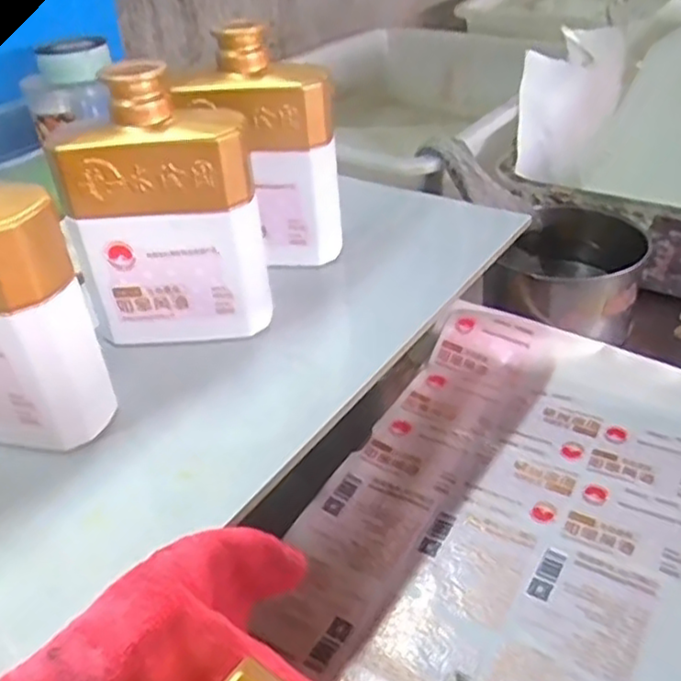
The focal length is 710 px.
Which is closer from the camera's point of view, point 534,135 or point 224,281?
point 224,281

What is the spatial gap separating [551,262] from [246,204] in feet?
1.152

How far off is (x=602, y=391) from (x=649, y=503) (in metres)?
0.112

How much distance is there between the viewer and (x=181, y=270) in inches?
17.10

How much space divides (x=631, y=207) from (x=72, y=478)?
50.6 cm

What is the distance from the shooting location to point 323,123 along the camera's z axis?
0.483 meters

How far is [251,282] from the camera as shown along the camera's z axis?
0.448 meters

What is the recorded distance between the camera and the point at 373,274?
575 millimetres

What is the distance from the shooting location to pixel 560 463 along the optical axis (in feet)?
1.700

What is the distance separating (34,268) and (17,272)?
1.1 cm

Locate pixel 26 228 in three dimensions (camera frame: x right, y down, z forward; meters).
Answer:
(-0.146, -0.052, 0.331)

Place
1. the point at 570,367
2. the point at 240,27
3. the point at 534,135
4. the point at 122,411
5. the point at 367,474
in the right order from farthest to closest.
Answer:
the point at 534,135
the point at 570,367
the point at 367,474
the point at 240,27
the point at 122,411

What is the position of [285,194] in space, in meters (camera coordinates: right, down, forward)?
(-0.039, -0.103, 0.503)

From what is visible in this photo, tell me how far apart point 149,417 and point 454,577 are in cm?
21.1

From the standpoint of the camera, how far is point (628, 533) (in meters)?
0.457

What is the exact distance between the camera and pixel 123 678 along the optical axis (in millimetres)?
261

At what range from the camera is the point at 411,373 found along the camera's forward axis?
24.42 inches

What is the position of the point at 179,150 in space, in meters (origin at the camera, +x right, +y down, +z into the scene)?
(-0.089, -0.104, 0.393)

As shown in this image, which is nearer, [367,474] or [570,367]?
[367,474]

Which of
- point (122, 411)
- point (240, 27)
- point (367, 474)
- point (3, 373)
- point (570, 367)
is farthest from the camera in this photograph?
point (570, 367)

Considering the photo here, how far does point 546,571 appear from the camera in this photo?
441 mm

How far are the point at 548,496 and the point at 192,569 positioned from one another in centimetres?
27.8
